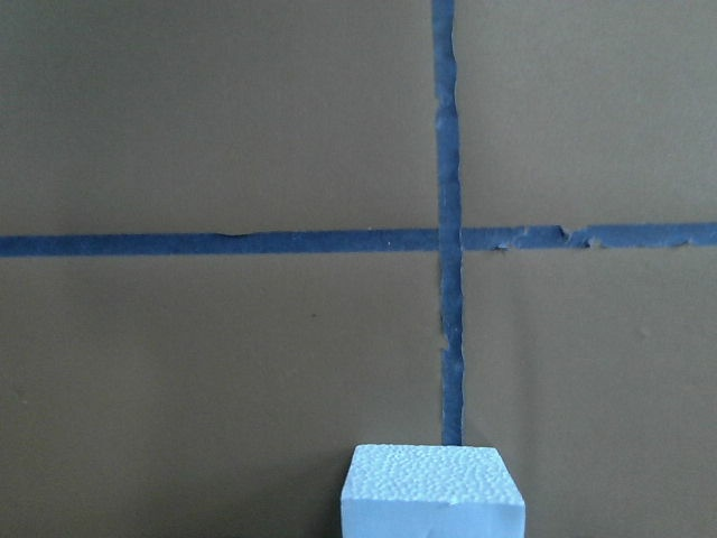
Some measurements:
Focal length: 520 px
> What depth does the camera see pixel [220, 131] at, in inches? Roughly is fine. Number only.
9
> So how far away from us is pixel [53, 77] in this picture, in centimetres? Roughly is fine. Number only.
24
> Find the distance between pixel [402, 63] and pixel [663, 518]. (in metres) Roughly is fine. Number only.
0.22
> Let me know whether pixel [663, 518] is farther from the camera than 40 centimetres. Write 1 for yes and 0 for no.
0
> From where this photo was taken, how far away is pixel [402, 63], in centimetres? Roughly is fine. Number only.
23
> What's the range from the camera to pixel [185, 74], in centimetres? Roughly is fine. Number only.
24
